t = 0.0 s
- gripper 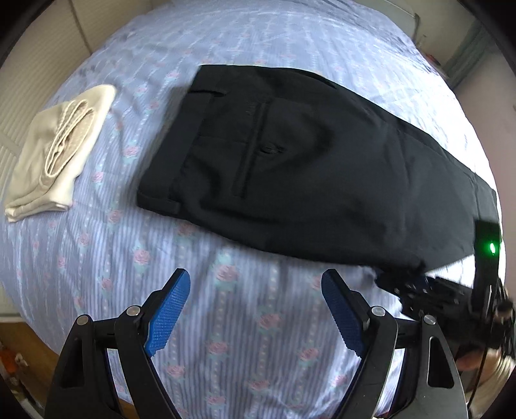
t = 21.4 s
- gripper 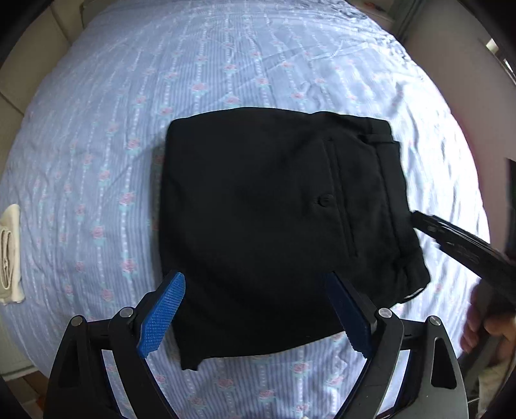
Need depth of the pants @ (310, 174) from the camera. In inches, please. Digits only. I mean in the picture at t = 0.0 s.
8.4

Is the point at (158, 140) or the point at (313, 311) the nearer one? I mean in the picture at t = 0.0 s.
point at (313, 311)

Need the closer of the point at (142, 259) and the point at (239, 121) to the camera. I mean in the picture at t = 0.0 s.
point at (142, 259)

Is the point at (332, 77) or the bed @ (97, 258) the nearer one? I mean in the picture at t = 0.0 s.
bed @ (97, 258)

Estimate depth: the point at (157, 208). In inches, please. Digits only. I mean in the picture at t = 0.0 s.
7.6

